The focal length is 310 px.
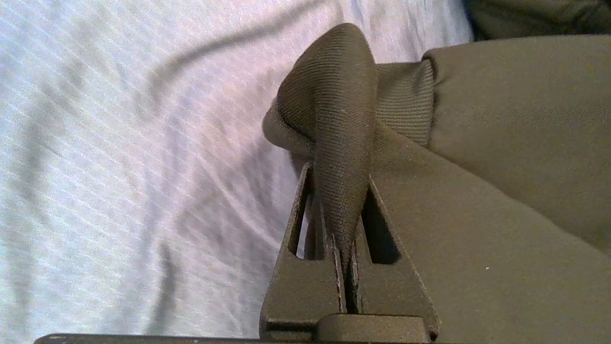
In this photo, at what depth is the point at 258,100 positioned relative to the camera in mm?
203

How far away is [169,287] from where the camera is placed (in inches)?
6.13

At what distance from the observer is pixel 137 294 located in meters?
0.150

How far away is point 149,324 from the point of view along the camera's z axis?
0.146m

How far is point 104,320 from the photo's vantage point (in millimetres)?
145

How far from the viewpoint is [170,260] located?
15.9 centimetres

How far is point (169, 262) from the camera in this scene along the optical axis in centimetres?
15.8

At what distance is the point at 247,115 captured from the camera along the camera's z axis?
200 millimetres
